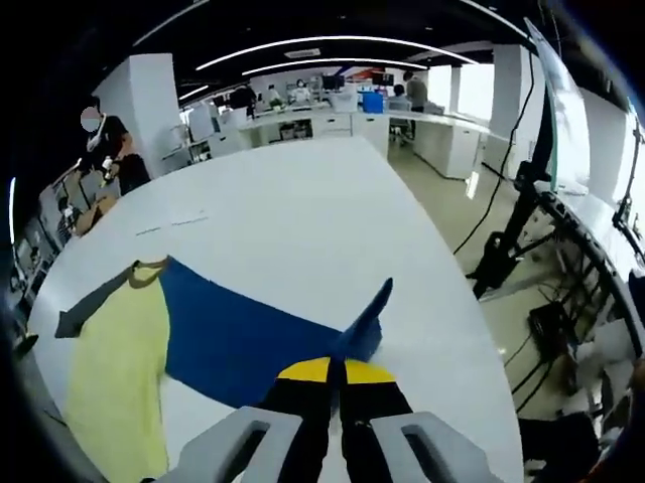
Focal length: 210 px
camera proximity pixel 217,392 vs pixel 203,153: pixel 217,392
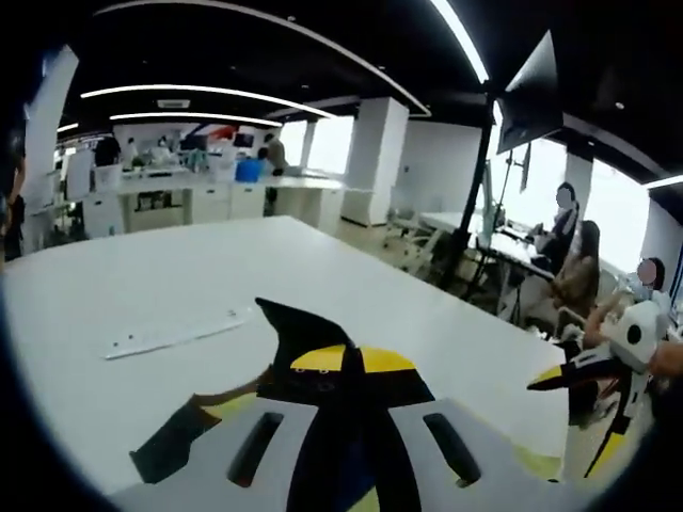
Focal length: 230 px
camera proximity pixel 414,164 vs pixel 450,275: pixel 450,275
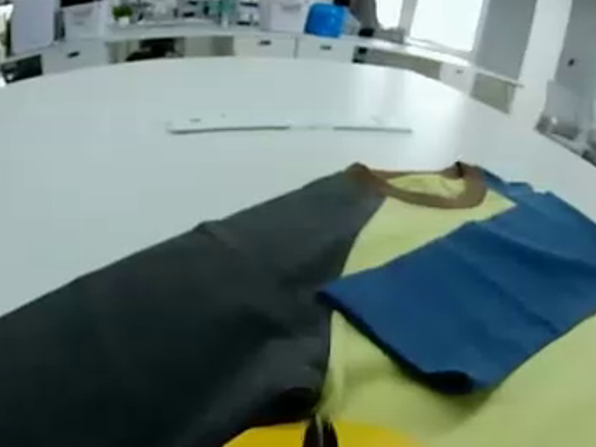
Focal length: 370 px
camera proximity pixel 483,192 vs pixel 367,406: pixel 367,406
